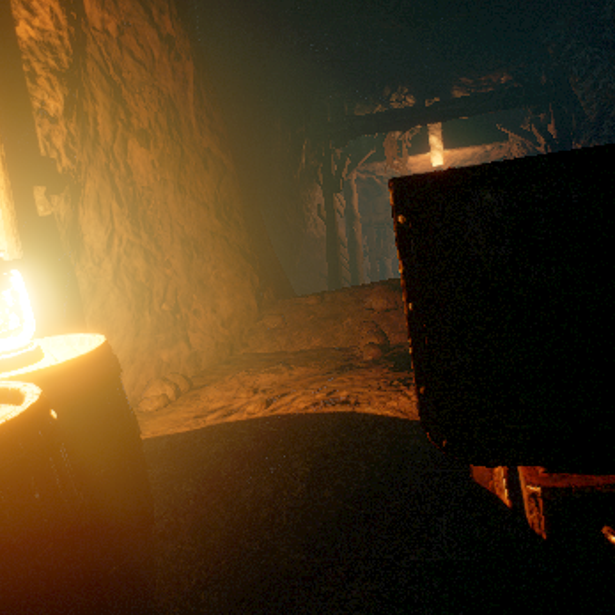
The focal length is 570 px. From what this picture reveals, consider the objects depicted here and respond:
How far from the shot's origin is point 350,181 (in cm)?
1346

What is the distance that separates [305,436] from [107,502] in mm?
1648

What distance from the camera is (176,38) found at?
204 inches

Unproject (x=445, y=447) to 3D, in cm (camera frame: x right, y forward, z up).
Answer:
(36, 156, -36)

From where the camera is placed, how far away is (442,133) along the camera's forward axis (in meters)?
11.8

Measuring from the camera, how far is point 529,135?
11870mm

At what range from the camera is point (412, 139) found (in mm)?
12619

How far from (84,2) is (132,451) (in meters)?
3.50

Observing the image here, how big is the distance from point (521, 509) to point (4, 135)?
3.16m

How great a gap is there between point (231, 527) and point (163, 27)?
4.37m

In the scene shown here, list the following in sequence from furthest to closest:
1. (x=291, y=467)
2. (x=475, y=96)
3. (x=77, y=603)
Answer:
(x=475, y=96) → (x=291, y=467) → (x=77, y=603)

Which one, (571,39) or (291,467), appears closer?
(291,467)

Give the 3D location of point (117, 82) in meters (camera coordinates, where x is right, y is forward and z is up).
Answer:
(-1.57, 4.44, 1.86)

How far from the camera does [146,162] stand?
485 cm

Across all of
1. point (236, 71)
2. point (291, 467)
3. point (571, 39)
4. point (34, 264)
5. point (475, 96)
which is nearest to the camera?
point (291, 467)

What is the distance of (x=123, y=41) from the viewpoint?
450 centimetres

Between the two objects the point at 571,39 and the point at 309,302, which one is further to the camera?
the point at 571,39

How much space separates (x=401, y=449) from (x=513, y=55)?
9.03m

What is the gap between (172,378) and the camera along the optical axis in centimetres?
491

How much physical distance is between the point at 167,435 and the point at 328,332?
215 centimetres

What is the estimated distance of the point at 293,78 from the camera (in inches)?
375

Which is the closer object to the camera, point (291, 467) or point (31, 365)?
point (31, 365)

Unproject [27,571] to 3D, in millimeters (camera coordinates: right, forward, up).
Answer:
(-630, 1287, -586)
